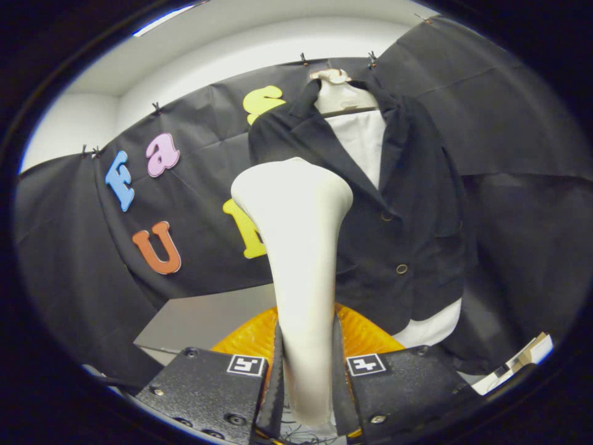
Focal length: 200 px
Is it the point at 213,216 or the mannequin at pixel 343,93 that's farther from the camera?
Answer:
point at 213,216
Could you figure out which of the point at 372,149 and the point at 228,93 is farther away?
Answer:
point at 228,93
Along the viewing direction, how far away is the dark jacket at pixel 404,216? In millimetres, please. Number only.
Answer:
343
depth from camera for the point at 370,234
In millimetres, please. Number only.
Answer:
351
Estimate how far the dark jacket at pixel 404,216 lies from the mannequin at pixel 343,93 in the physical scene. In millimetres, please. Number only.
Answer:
338
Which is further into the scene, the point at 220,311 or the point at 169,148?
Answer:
point at 169,148
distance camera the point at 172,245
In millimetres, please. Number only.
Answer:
877
